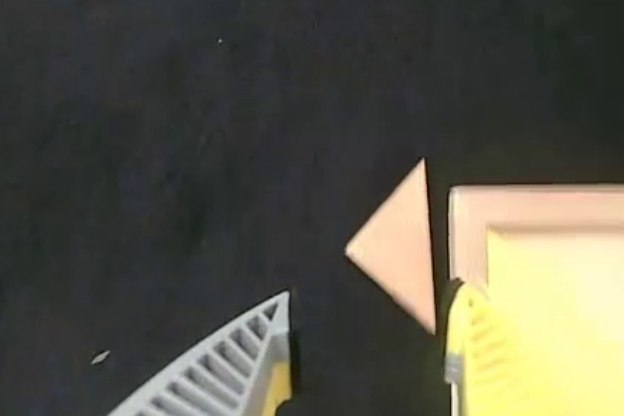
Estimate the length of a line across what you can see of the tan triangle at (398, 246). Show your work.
True size ≈ 2.4 cm
Edge pixels: (346, 249), (430, 245)
Size in pixels = √((430 - 346)² + (249 - 245)²) = 84 px
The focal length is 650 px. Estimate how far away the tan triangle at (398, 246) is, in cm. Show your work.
Distance = focal length · true size / size in pixels = 650 · 2.4 / 84 = 18.6 cm
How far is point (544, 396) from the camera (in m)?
0.10
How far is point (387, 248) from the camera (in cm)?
18.3
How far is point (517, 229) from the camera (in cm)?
18.6
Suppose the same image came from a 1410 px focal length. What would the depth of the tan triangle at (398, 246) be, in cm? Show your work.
Distance = focal length · true size / size in pixels = 1410 · 2.4 / 84 = 40.3 cm
